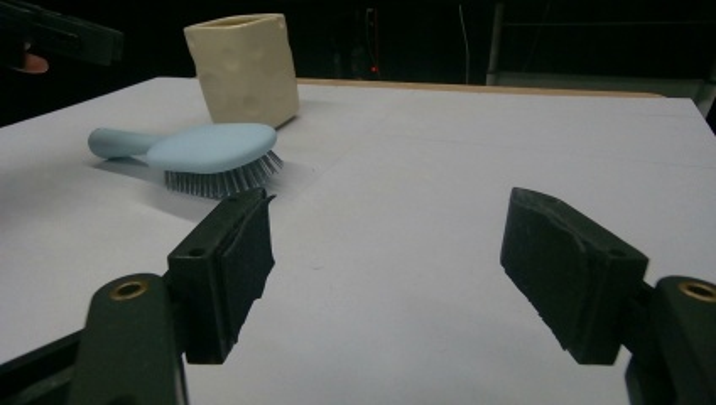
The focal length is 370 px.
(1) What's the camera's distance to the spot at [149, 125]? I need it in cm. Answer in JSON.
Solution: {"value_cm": 44.9}
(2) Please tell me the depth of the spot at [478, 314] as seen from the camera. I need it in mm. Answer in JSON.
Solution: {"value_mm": 169}
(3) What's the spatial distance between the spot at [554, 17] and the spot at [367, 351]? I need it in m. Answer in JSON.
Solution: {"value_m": 1.700}
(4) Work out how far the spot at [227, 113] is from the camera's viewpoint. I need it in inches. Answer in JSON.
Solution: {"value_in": 14.9}
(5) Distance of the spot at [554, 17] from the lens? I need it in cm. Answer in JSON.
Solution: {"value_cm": 144.3}
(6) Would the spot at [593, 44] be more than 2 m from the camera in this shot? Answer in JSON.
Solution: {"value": false}
